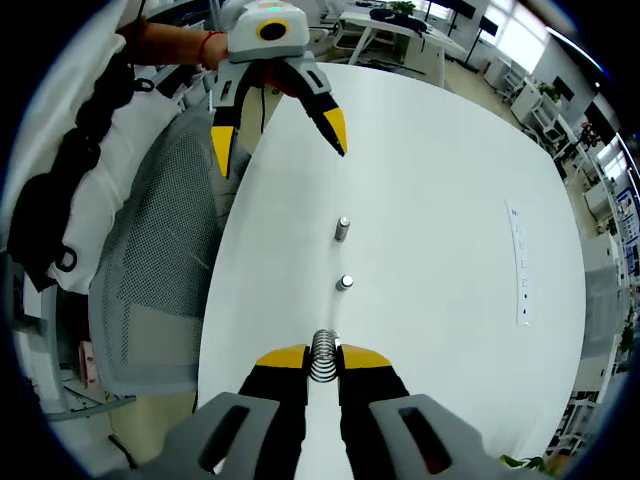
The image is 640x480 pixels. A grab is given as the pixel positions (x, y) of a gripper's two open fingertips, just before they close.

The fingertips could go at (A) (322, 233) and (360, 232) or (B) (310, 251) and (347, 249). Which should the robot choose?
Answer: A

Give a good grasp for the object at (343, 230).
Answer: [[329, 227], [354, 234]]

